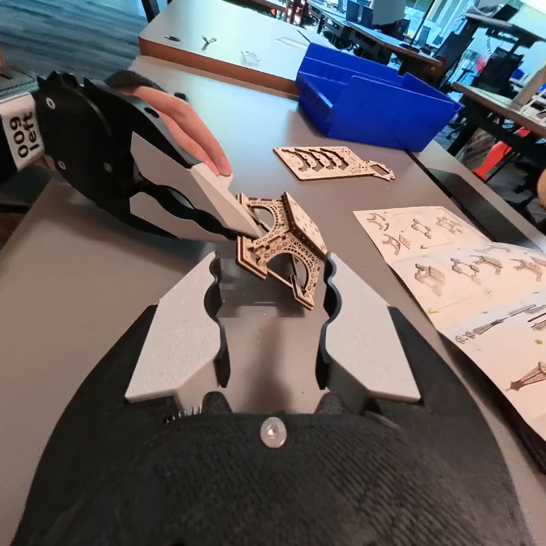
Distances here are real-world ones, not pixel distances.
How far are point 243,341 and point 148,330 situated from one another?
10.3 centimetres

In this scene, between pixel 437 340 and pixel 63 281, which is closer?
pixel 63 281

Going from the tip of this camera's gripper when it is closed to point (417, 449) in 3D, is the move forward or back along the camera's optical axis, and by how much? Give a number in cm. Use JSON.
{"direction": "back", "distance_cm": 10.5}

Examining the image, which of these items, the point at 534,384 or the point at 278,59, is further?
the point at 278,59

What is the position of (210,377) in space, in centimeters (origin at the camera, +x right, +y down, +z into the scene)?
(-1.9, 3.2, 7.0)

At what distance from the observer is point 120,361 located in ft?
0.224

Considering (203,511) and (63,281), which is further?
(63,281)

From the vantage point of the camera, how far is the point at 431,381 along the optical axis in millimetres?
64

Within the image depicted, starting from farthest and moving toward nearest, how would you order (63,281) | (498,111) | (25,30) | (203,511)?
(25,30)
(498,111)
(63,281)
(203,511)

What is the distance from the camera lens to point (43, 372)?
13.4 centimetres

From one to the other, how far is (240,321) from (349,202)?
24.9 centimetres

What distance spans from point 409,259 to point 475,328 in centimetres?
9.6

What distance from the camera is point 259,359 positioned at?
0.553ft

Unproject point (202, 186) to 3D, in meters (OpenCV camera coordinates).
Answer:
(-0.046, -0.057, 0.151)

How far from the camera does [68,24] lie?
2610 millimetres

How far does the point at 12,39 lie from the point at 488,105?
385.8cm

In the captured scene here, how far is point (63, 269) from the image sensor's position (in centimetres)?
17.3

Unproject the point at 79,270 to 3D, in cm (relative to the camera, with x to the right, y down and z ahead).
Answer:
(-14.8, -0.2, 17.6)

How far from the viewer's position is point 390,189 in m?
0.392

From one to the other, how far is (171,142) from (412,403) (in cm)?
17.0

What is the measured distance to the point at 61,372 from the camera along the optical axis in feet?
0.447

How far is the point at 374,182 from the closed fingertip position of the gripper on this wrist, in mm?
329

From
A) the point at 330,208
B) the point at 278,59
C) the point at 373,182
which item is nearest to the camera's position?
the point at 330,208

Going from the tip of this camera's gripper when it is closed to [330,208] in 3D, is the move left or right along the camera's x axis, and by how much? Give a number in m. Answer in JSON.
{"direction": "right", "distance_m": 0.079}

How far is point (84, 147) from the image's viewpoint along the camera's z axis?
0.503ft

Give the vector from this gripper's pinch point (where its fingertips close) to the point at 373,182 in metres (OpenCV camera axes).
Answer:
(0.171, -0.139, 0.239)

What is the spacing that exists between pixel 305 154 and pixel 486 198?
1.326 ft
